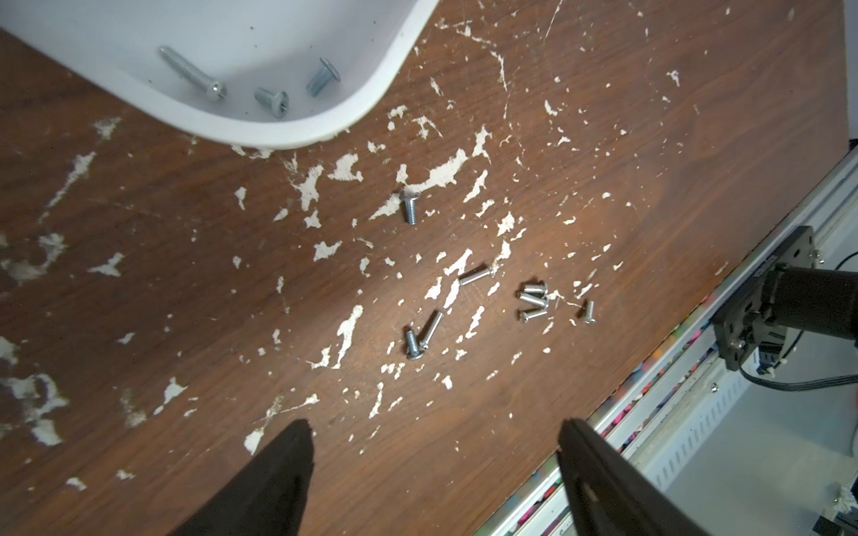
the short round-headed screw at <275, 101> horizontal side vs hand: left
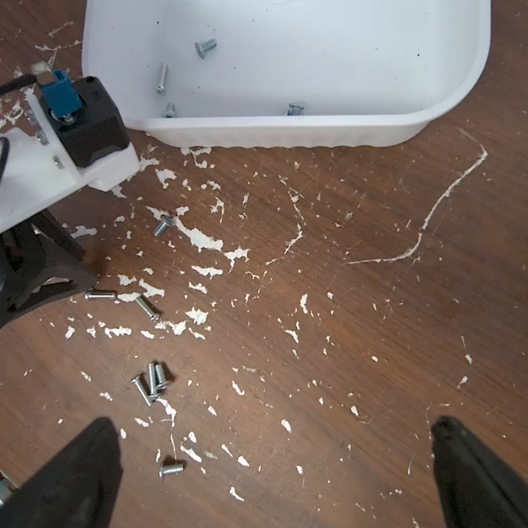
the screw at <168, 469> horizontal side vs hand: left
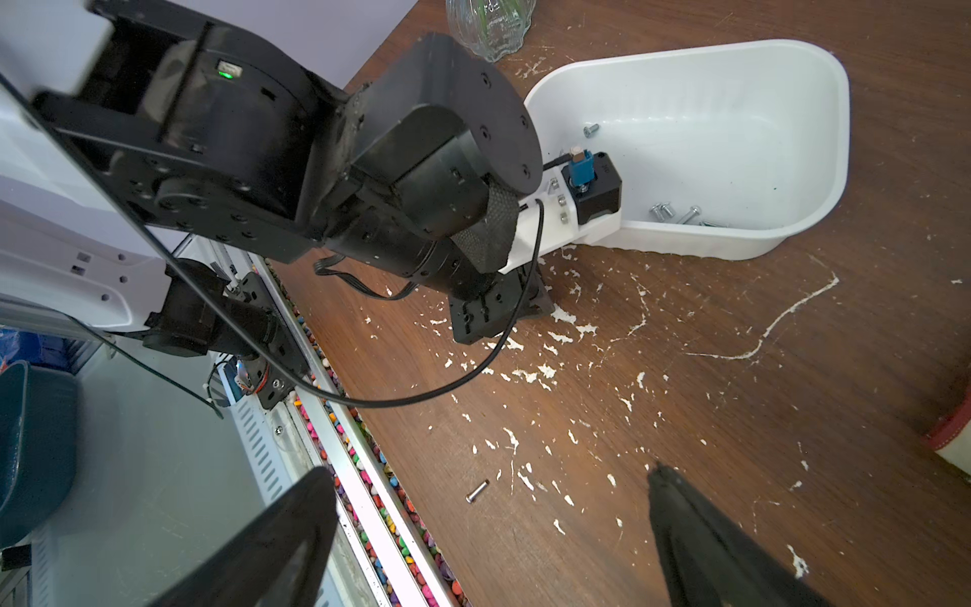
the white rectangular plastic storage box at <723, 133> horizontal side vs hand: right
